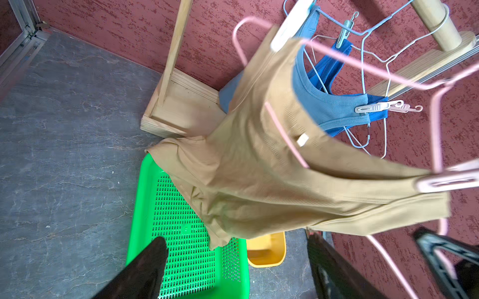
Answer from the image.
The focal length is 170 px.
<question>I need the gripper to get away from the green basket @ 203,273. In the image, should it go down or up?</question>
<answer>up</answer>
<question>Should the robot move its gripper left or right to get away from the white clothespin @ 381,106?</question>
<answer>left</answer>
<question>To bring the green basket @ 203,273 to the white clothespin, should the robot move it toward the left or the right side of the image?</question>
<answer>right</answer>
